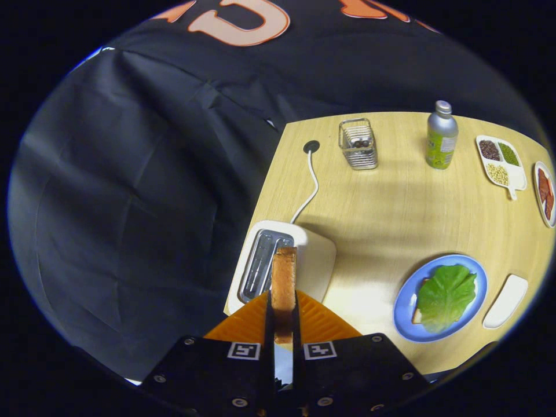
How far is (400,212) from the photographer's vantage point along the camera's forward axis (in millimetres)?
341

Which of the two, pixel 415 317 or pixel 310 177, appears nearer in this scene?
pixel 415 317

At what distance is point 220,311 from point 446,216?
945 millimetres

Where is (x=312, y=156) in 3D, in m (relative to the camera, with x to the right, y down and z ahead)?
(0.103, -0.180, 0.547)

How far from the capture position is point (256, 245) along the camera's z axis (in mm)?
326

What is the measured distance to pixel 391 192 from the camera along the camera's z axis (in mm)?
367

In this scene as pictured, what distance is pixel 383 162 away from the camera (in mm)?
404

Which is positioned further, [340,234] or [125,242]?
[125,242]

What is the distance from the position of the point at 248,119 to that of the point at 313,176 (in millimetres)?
575

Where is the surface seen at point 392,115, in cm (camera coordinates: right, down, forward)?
(33.6, -32.4, 42.6)

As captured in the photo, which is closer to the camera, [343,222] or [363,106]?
[343,222]

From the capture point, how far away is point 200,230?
776mm

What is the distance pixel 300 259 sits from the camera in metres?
0.257

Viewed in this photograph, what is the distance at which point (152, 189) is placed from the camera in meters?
0.617

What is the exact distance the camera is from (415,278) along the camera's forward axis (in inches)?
9.98

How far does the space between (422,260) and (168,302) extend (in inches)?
32.71

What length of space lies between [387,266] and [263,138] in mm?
901
